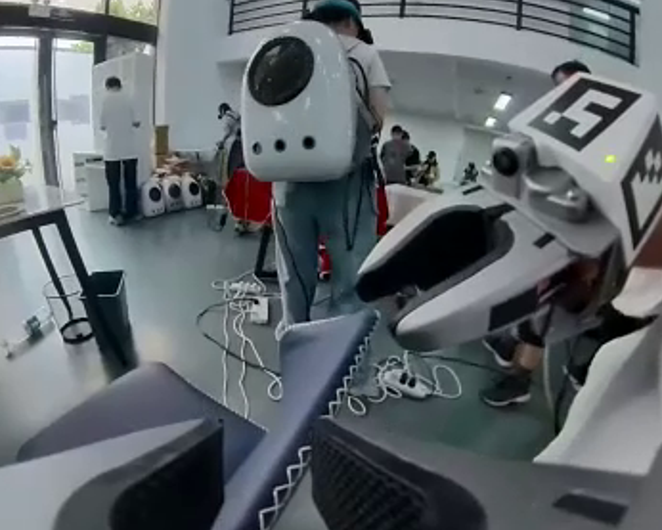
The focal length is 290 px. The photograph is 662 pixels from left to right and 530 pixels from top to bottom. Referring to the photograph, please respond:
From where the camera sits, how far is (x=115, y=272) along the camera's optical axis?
46.08 inches

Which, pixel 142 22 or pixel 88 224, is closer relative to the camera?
pixel 88 224

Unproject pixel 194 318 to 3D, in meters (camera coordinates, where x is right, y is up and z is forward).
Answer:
(-0.753, -0.302, 1.465)

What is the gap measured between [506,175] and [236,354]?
133.4 cm

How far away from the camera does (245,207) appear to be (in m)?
1.716

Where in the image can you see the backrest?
(303, 397)

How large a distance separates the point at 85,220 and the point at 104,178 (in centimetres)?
60.3

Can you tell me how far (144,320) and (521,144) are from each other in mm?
1677

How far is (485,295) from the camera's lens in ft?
0.454

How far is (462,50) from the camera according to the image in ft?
10.637

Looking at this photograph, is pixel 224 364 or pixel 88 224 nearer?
pixel 224 364

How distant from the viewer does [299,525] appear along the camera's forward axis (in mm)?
706

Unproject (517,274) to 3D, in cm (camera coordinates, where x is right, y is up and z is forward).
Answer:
(9.3, -0.4, 13.7)

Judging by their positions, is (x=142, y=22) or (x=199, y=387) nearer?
(x=199, y=387)

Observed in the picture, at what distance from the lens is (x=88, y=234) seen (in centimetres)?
223.9

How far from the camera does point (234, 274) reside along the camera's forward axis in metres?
2.027

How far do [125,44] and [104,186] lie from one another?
2.405 m

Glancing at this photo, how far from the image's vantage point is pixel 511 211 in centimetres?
16.8
